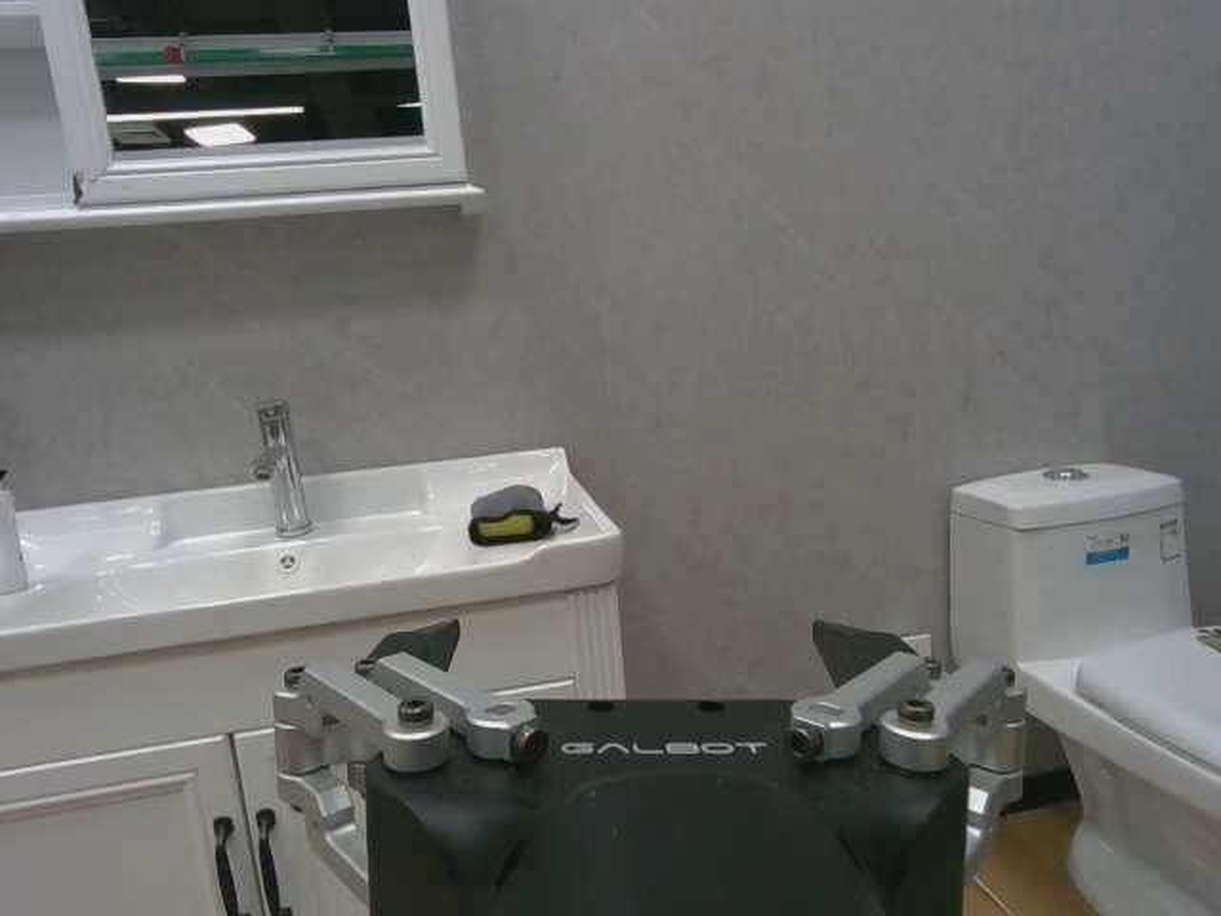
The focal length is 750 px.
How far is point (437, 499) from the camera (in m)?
1.117
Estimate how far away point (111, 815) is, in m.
0.688
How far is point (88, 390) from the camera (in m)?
1.049
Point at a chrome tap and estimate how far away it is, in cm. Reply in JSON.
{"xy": [273, 466], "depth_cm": 94.7}
